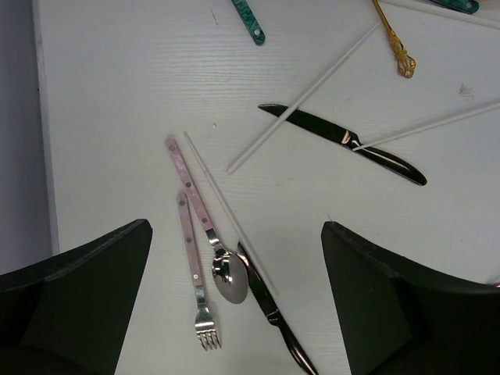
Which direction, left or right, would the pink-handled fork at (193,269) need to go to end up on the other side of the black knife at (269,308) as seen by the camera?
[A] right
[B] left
A
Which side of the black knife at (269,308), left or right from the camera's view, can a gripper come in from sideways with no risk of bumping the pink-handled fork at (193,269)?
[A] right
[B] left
A
